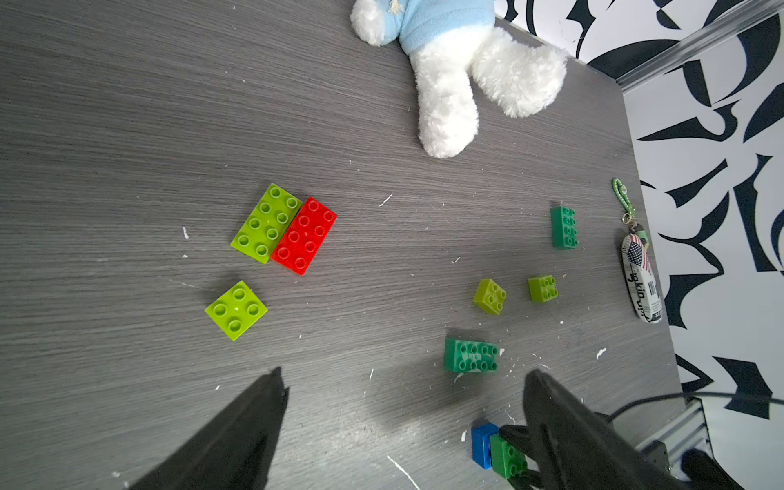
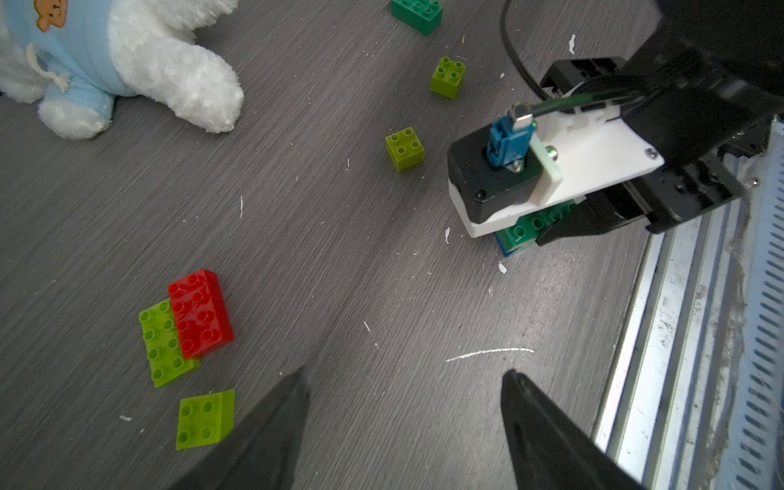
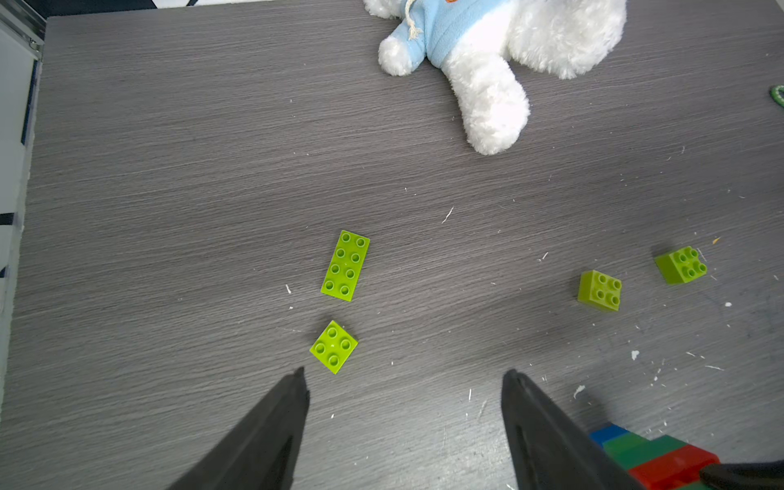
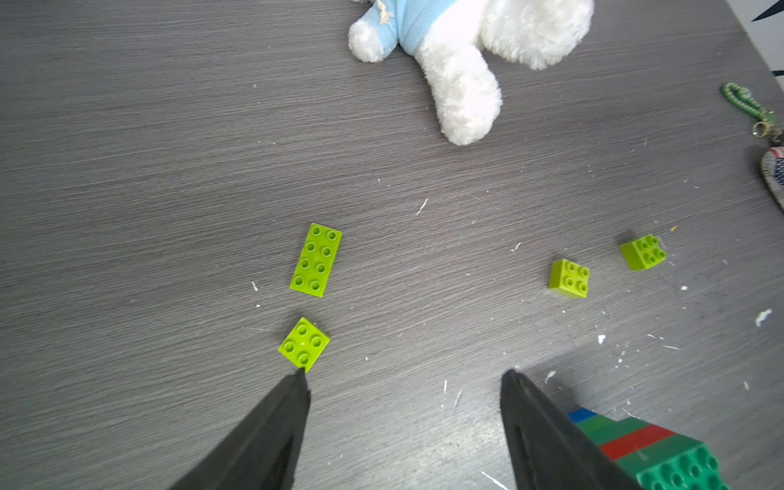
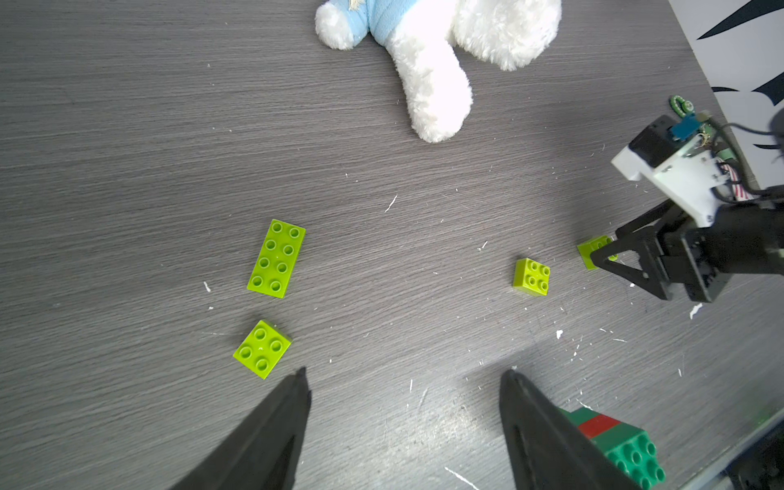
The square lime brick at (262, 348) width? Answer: 3 centimetres wide.
